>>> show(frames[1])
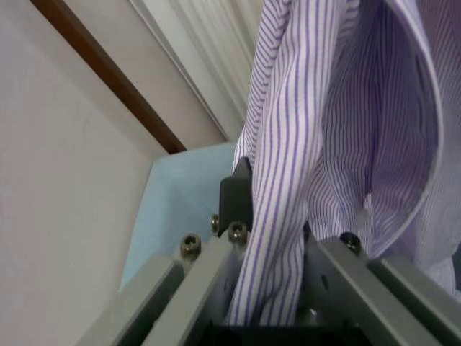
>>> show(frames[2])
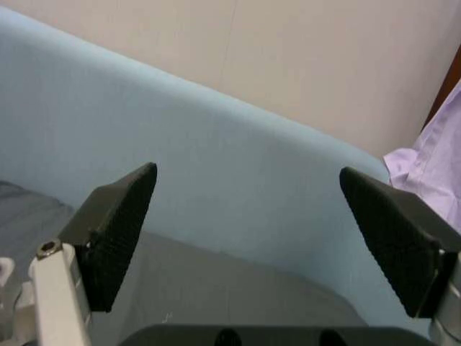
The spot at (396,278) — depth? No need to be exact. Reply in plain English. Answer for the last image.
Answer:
Depth: 9 cm.
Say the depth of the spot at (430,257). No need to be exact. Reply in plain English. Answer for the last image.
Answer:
Estimated at 7 cm.
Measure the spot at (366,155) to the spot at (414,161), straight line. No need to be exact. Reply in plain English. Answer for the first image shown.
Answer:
Approximately 3 cm.
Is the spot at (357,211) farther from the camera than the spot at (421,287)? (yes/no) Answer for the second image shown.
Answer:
yes
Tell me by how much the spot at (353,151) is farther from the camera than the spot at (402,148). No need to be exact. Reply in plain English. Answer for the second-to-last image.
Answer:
Roughly 2 cm.
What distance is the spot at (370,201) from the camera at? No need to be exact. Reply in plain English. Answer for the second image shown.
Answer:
Maybe 10 cm.
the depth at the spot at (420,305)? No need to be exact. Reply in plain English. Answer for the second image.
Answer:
About 8 cm from the camera.
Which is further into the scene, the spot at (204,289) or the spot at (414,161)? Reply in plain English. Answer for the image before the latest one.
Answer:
That's the spot at (414,161).
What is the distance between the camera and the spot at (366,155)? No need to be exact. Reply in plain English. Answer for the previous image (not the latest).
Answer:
About 15 cm from the camera.
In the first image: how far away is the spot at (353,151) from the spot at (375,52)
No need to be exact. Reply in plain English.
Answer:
5 cm
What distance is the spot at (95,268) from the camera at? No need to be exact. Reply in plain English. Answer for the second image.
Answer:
7 cm from the camera.
